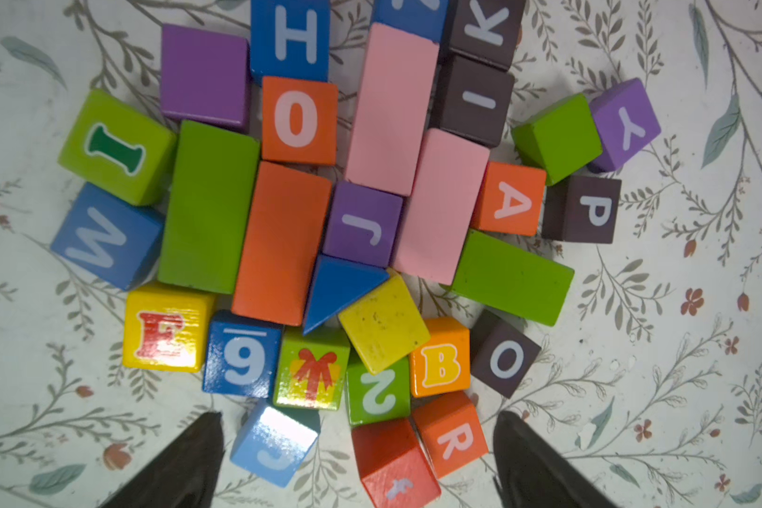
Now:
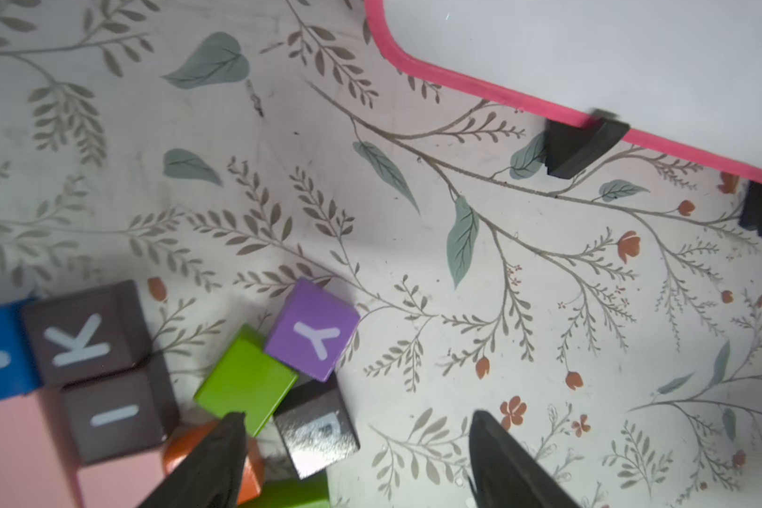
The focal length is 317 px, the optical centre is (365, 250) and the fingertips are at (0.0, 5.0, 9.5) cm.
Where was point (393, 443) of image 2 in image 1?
[605, 273]
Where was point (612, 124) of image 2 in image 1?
out of view
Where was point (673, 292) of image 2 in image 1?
out of view
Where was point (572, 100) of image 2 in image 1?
out of view
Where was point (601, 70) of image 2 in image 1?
out of view
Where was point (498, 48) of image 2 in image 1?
out of view
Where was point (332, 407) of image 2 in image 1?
[611, 195]
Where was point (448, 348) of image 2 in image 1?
[675, 216]
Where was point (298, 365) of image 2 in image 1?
[607, 144]
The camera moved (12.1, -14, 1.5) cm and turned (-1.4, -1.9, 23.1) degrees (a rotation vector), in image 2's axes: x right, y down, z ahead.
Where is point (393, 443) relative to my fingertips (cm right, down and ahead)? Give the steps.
In image 1: (605, 273)
Lens distortion: small
Corrected for the turn = (605, 273) rotated by (1.4, 1.9, -23.1) degrees = (610, 165)
Shift in y = 165 - 443 = -278 px
Pixels from centre = 165 - 250 = -85 px
Depth = (focal length * move down - pixels from centre * move ahead) / shift = (317 * (-14) - (-85) * 1.5) / (-278) = (-4438 - (-127.5)) / (-278) = -4310.5 / (-278) = 15.5 cm
Right of the camera: about 1.4 cm
Down from the camera: about 8.9 cm
Offset = (right, down, depth) - fingertips = (1.4, 8.9, 15.5) - (0.0, 5.0, 9.5) = (1.4, 3.9, 6.0) cm
Would closing now pinch that exact spot? no
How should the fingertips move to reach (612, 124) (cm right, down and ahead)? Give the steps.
In image 1: out of view, so can't triangulate
Depth: about 13.2 cm
Right of the camera: about 10.4 cm
Down from the camera: about -4.9 cm
Offset = (right, down, depth) - fingertips = (10.4, -4.9, 13.2) - (0.0, 5.0, 9.5) = (10.4, -9.9, 3.7) cm
Would closing now pinch that exact spot? no
